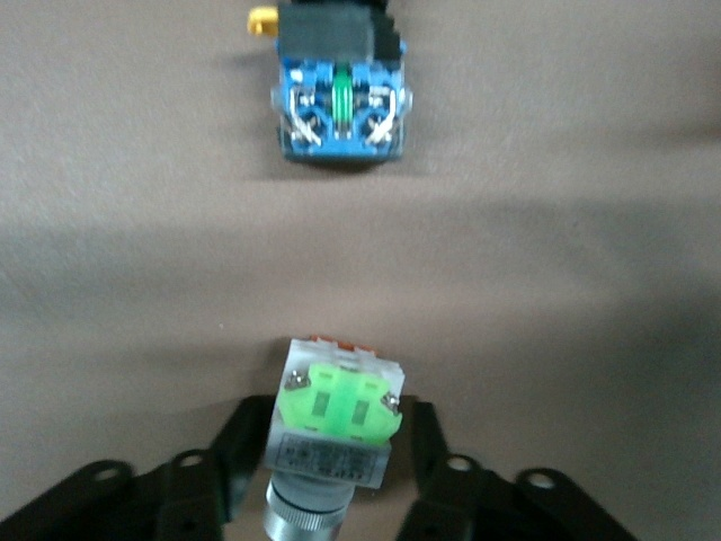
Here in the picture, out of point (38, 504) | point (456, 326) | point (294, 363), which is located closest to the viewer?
point (38, 504)

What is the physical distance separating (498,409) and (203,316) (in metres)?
0.11

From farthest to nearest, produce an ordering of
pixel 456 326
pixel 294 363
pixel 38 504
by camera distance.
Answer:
pixel 456 326 > pixel 294 363 > pixel 38 504

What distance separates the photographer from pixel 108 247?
0.14 meters

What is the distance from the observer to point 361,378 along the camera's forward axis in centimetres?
12.6

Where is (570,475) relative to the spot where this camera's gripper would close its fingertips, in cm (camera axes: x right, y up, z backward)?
(9.1, -1.6, -0.5)

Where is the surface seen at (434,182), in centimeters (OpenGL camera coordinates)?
(2.4, 3.1, -14.7)

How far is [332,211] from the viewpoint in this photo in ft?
0.48

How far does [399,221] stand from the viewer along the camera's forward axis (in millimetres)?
148

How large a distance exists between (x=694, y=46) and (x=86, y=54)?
199 millimetres

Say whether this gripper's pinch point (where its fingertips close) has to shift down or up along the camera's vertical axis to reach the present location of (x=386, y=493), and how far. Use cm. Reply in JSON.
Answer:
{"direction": "down", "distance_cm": 1.9}

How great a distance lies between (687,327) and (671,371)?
0.02m

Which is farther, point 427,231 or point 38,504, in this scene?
point 427,231

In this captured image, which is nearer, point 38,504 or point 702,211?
point 38,504

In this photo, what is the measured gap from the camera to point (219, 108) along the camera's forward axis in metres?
0.14

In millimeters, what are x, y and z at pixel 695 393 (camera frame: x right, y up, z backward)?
(130, -47, -170)

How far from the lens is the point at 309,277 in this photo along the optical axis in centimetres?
14.8

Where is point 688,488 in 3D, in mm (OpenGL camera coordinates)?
(132, -86, -176)

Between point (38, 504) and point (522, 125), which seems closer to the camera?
point (38, 504)

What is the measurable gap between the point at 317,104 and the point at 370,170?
34mm

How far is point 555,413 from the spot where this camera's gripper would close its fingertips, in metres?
0.08

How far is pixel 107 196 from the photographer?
13.7cm

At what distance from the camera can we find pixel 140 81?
0.437 feet

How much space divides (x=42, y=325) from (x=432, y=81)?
15.0 cm

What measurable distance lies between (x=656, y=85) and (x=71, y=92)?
192mm

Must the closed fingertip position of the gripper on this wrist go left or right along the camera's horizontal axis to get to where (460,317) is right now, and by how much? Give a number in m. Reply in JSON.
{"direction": "right", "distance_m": 0.044}

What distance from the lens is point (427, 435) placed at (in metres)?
0.13
